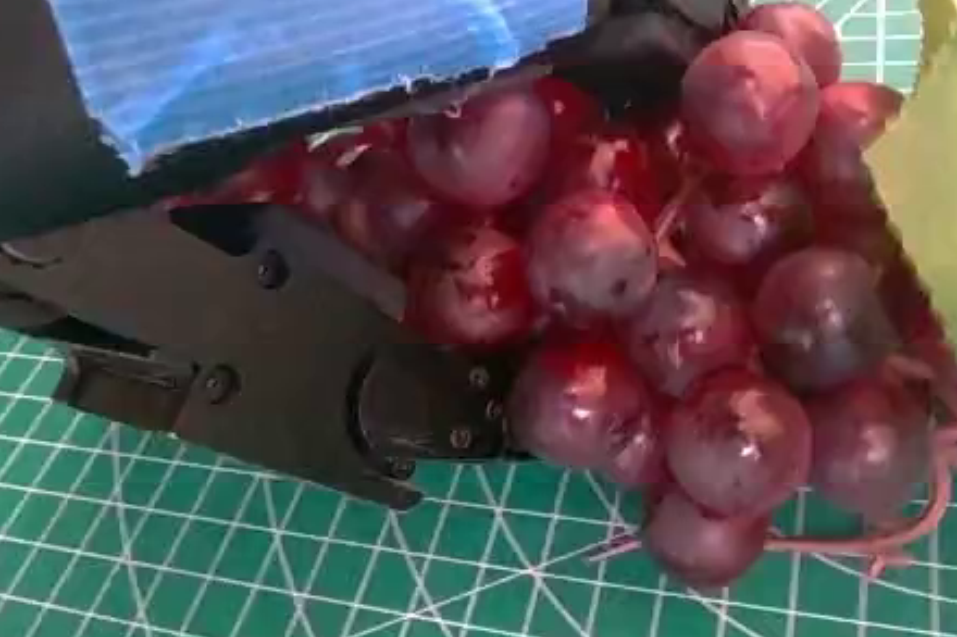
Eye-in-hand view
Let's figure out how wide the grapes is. Approximately 1.5 centimetres.
